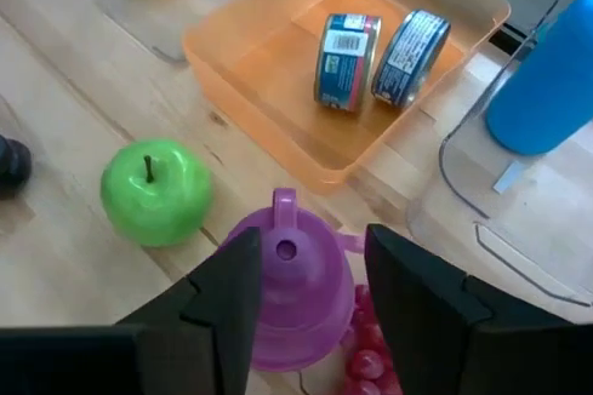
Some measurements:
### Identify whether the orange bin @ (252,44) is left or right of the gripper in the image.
left

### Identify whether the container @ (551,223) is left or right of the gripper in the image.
right

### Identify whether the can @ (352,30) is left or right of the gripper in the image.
right

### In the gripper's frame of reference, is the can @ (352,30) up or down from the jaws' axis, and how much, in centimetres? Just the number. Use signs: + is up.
5.6

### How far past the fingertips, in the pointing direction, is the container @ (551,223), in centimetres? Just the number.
21.1

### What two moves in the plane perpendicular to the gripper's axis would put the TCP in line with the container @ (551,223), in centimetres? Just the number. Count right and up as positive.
[22.2, -10.0]

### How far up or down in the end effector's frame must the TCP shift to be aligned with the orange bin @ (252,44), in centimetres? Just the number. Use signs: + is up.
4.4

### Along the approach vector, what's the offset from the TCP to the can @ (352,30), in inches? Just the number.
9.6

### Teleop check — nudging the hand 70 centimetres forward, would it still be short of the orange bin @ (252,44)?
Nope.

